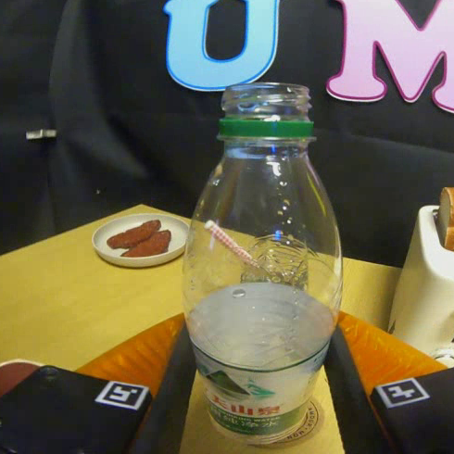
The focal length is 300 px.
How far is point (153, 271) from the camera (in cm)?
47.3
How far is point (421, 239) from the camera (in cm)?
27.2
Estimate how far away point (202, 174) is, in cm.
70.4
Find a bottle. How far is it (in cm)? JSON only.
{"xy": [265, 243], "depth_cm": 9.1}
